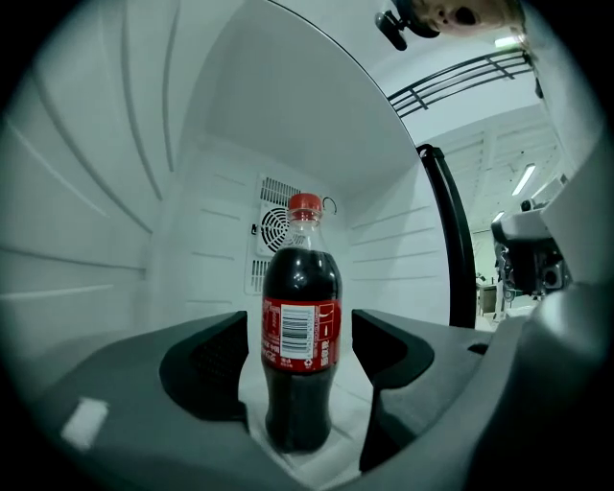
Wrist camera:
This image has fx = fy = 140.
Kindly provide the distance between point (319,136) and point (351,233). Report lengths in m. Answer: 0.222 metres
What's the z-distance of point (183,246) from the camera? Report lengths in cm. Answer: 15.4 centimetres
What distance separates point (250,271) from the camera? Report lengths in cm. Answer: 20.6 centimetres
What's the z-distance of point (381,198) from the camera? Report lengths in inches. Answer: 11.4 inches
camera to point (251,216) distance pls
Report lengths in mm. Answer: 219 millimetres
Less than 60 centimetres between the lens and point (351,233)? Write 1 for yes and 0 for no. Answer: 1
